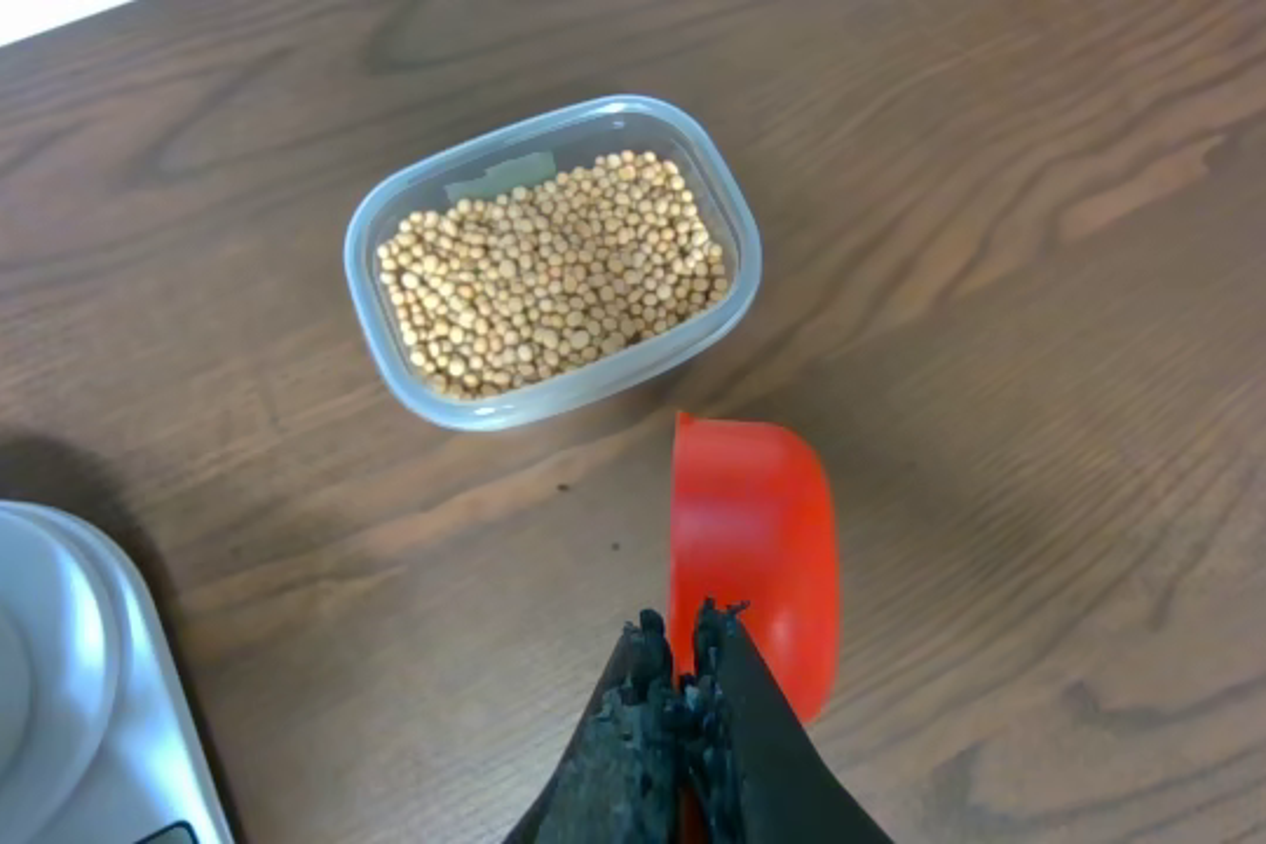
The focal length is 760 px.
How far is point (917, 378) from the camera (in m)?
0.370
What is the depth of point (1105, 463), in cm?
36.1
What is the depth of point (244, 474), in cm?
34.5
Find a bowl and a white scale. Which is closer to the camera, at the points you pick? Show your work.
Bowl: at (547, 144), depth ~ 32.5 cm
White scale: at (104, 784), depth ~ 29.0 cm
Compare the depths: 29.0 < 32.5
Closer to the camera: white scale
